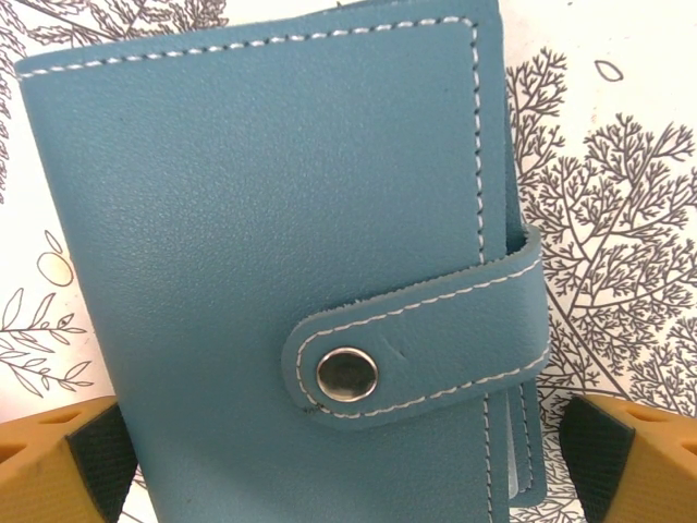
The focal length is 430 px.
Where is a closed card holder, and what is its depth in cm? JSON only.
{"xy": [273, 218], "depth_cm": 6.5}
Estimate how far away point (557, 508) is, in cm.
10.0
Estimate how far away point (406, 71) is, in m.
0.060
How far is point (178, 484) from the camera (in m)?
0.080
